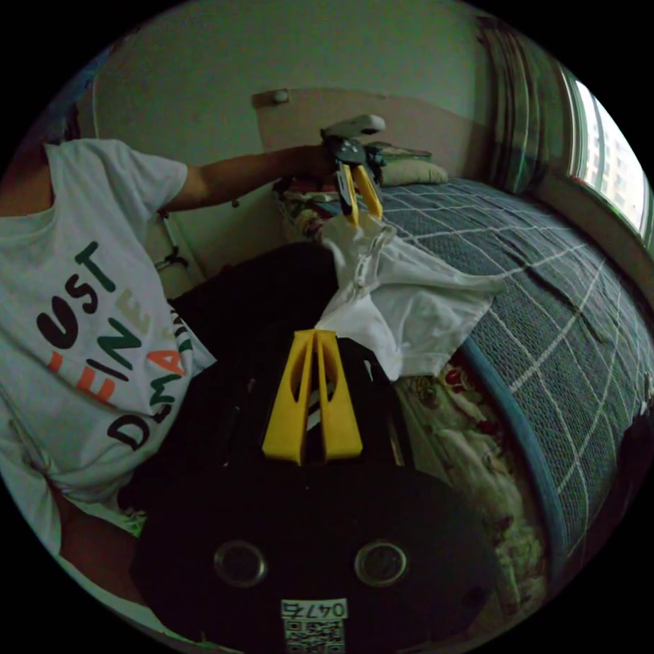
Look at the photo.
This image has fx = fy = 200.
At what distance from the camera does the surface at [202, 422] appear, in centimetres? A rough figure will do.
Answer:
It's about 20 cm away.
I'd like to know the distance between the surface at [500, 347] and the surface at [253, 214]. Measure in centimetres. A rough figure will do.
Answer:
I get 135 cm.
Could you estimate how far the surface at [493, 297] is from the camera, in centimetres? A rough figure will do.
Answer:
Depth: 31 cm.
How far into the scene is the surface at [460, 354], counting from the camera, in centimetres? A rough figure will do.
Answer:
The camera is 24 cm from the surface at [460, 354].
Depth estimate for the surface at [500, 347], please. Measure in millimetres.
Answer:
Estimated at 241 mm.
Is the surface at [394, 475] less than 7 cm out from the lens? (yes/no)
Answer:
yes
